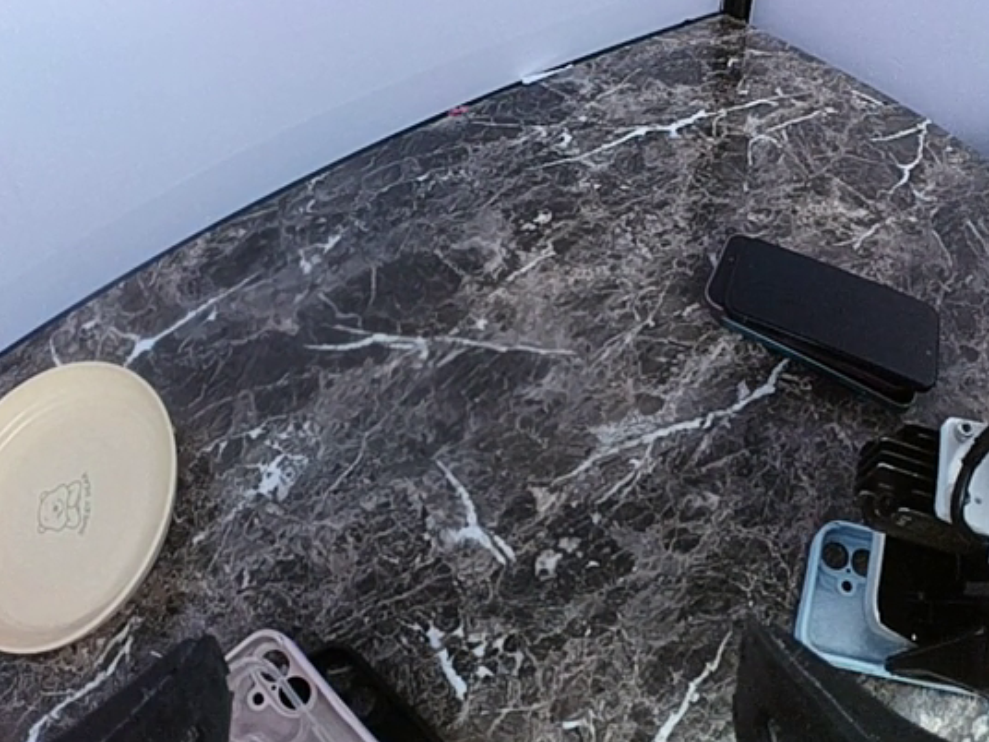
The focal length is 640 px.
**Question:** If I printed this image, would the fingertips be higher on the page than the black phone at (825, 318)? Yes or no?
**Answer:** no

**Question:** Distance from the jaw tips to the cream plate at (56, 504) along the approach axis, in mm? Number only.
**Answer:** 200

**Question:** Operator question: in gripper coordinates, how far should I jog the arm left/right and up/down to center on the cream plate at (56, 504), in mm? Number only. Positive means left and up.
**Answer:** +266, -145

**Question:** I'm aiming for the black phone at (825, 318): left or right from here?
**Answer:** right

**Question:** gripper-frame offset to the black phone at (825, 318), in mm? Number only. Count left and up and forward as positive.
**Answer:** -214, -41, +261

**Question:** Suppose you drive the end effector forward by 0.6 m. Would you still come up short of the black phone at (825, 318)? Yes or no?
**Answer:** no

